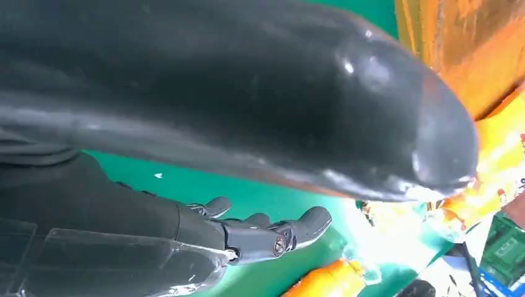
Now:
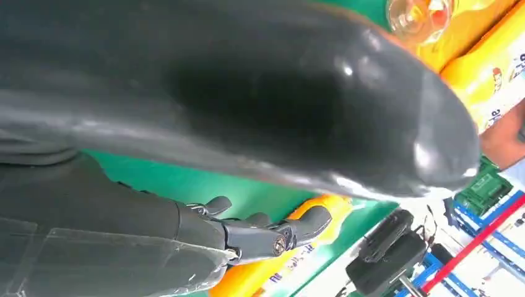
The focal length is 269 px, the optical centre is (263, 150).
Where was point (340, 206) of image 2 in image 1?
[351, 279]
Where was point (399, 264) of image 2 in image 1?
out of view
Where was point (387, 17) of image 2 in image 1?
hidden
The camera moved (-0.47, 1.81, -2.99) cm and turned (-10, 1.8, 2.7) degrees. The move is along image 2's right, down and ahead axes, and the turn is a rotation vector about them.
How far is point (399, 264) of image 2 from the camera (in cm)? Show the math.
Match in image 1: out of view, so can't triangulate
Depth by eye ≈ 81.2 cm
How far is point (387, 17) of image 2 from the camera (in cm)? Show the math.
Match in image 1: hidden, so can't triangulate
Depth by eye ≈ 30.2 cm
